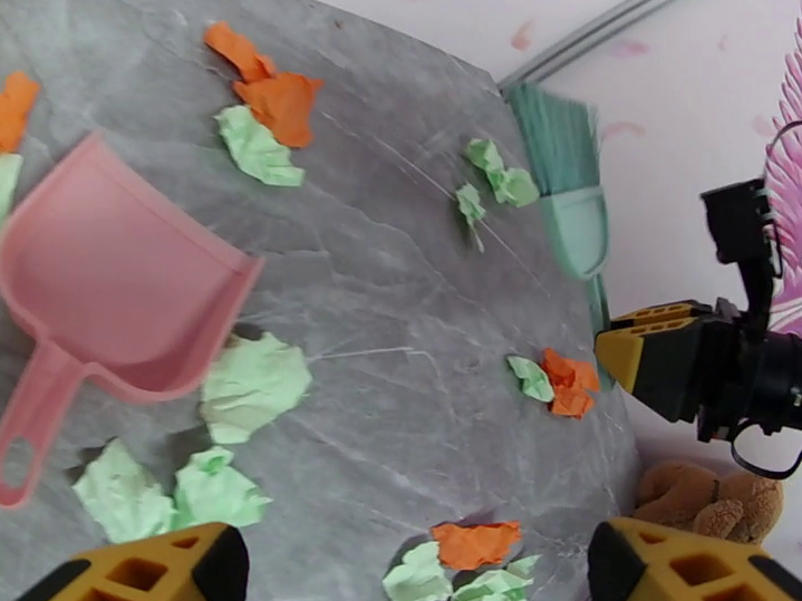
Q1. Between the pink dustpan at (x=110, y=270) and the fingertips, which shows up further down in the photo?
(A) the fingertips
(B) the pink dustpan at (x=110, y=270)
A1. A

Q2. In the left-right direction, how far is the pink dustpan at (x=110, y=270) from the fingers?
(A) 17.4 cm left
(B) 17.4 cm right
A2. A

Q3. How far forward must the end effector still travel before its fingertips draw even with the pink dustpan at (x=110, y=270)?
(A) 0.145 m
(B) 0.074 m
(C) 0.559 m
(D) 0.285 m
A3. A

